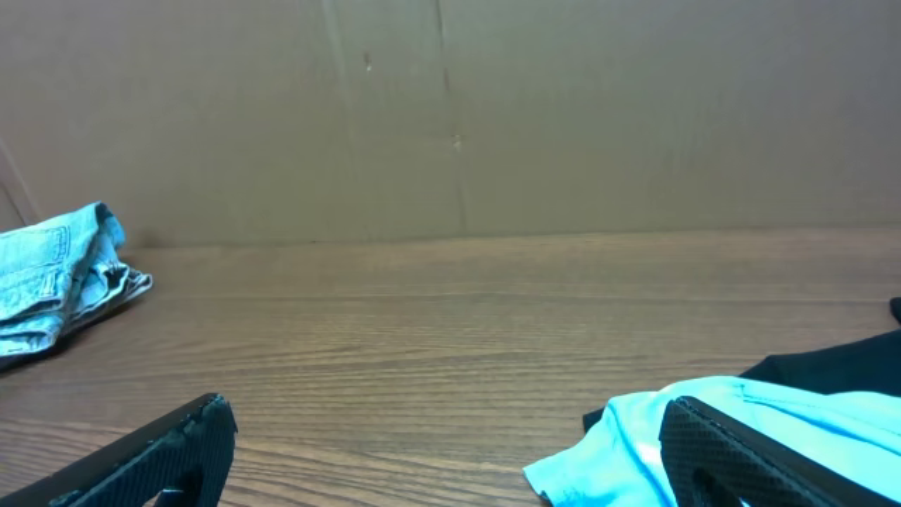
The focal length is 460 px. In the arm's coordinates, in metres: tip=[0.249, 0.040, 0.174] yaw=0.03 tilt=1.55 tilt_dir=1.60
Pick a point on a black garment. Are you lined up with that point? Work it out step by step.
Black garment: at (855, 366)
Spot straight below the gripper: below the picture
Error right in the picture ≈ 0.272 m
Error up in the picture ≈ 0.187 m
Picture right, in the arm's axes = (cos(yaw), sin(yaw)) = (cos(0.03), sin(0.03)) = (1.000, 0.030)
Picture up, in the arm's axes = (-sin(yaw), cos(yaw)) = (-0.030, 1.000)
Move = error right · picture right + error up · picture up = 0.272 · (1.000, 0.030) + 0.187 · (-0.030, 1.000) = (0.266, 0.195) m
Goal = tip + move = (0.249, 0.040) + (0.266, 0.195) = (0.515, 0.235) m
Length of the move = √(0.266² + 0.195²) = 0.330 m
Lined up (within 0.02 m)? 0.330 ≥ 0.02, so no
